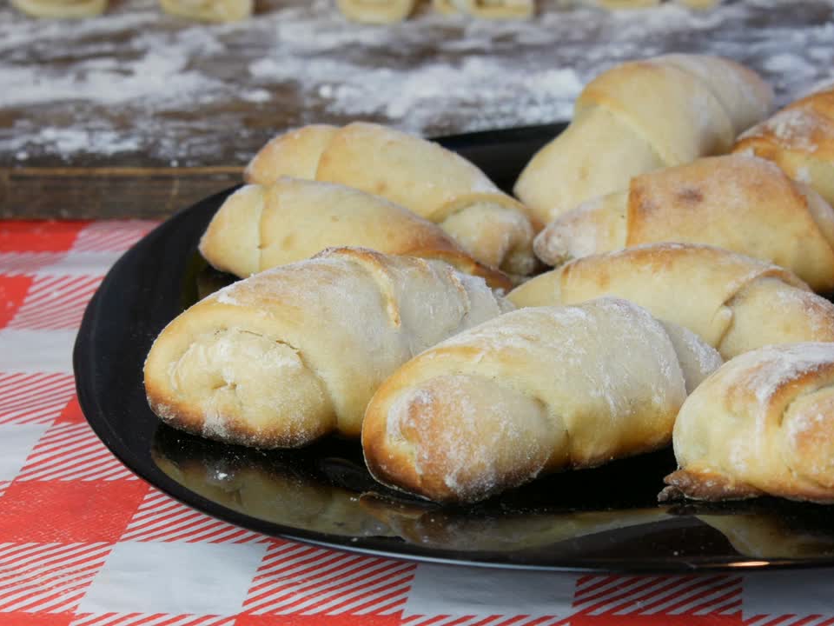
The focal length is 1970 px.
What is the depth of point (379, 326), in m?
0.451
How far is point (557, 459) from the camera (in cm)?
42.8
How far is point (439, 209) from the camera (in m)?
0.545
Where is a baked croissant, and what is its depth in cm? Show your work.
Pixel: (305, 345)
Edges: (148, 399), (482, 282)
Apparent size = sqrt((482 - 148)^2 + (399 - 282)^2) = 354 px
Real size: about 8.0 cm
Distance from the camera = focal length * real size / apparent size = 1970 * 8.0 / 354 = 44.5 cm
